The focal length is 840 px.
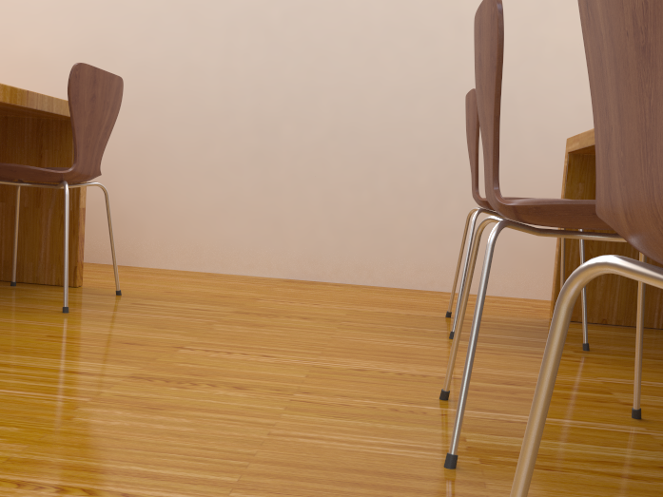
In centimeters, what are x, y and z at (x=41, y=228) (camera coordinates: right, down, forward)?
(-97, -7, 281)

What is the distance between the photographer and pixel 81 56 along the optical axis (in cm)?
354

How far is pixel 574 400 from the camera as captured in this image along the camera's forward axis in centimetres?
170

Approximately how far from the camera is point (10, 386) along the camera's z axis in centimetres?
150

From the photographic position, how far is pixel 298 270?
3502 millimetres

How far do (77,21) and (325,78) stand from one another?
3.52 feet

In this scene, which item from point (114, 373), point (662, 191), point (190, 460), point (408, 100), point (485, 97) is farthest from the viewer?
point (408, 100)

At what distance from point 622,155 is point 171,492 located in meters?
0.78

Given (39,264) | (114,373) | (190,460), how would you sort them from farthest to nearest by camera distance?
(39,264) → (114,373) → (190,460)

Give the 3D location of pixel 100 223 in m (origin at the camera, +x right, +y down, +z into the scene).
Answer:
(-0.98, -0.10, 3.58)

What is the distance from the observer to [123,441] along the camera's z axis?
1233 mm

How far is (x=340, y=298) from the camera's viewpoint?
9.84 feet

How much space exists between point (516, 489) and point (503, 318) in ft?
7.27

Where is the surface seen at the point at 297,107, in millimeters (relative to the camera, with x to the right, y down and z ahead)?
(-140, -574, 3460)

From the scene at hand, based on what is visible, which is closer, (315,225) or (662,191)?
(662,191)

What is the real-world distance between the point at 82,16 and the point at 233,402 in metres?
2.54

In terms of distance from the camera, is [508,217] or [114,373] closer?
[508,217]

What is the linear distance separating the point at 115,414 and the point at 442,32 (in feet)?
8.00

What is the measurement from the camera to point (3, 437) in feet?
3.97

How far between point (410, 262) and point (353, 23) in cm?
99

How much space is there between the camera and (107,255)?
3589 mm

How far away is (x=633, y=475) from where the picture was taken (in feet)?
4.09

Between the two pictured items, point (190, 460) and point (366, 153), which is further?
point (366, 153)
